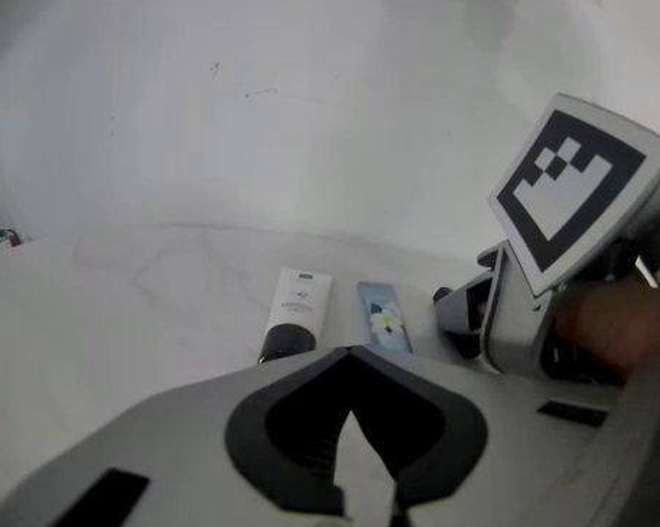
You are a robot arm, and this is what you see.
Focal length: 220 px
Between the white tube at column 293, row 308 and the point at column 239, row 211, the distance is 8.2 in.
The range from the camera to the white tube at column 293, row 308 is 5.8 in.
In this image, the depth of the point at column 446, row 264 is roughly 11.3 in.
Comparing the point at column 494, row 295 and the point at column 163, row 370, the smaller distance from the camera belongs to the point at column 494, row 295.
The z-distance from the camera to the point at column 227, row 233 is 10.5 in.
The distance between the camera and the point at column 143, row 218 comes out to 12.4 in.
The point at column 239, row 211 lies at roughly 11.6 in from the camera.
